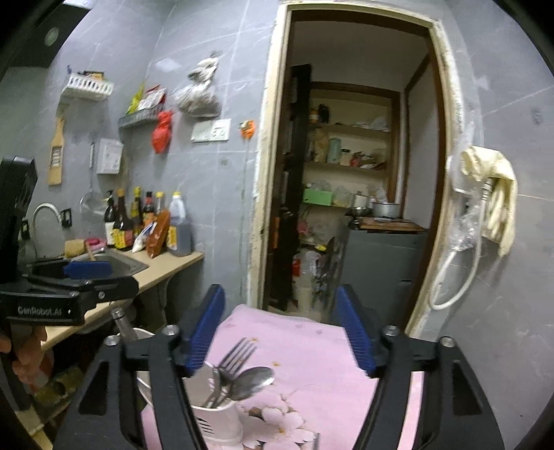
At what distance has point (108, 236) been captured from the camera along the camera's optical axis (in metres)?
0.73

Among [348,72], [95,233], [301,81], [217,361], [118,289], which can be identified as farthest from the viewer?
[348,72]

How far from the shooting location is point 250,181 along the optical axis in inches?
29.26

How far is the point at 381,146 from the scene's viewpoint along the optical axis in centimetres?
174.3

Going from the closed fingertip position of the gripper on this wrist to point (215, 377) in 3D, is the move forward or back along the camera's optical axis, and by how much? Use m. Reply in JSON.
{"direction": "forward", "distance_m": 0.050}

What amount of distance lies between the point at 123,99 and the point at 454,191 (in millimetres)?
1511

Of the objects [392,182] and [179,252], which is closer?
[179,252]

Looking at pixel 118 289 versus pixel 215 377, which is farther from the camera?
pixel 215 377

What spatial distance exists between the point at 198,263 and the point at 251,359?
611 mm

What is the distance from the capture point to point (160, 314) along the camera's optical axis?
839mm

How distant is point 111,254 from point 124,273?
208mm

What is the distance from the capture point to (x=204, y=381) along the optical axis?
212 mm

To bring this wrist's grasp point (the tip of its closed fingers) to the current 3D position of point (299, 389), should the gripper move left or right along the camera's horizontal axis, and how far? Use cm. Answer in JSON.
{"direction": "right", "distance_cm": 3.4}

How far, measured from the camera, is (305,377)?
321 millimetres

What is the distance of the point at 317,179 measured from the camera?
6.443ft

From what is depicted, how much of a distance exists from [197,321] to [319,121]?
2039mm

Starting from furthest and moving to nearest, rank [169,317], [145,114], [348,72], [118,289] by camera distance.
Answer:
1. [348,72]
2. [169,317]
3. [145,114]
4. [118,289]

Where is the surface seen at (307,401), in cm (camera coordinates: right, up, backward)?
(4.7, -27.6, -26.8)

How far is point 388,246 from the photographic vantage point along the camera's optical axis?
1.00 m

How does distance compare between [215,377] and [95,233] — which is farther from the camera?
[95,233]

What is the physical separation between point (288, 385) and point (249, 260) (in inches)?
21.75

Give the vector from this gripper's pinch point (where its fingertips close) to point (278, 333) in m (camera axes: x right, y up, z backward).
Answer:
(-0.001, -0.179, -0.298)

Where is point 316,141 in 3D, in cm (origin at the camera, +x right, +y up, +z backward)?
(34.4, 85.7, -181.9)

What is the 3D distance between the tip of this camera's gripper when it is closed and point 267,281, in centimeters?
82.8

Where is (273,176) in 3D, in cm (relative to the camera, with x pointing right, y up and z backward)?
(-2.3, 21.4, -78.0)

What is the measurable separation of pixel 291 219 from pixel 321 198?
43.3 cm

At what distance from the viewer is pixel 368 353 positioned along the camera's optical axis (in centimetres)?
6.9
